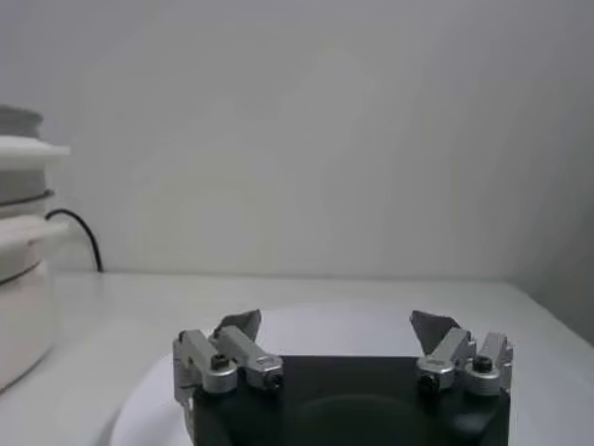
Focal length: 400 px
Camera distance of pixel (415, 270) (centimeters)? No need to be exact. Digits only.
59

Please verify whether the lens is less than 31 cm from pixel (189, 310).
no

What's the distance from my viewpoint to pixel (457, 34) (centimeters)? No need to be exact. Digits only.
51

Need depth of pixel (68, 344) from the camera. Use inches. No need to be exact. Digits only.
16

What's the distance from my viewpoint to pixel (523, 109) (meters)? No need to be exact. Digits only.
0.52

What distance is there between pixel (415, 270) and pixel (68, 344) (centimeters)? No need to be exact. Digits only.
45

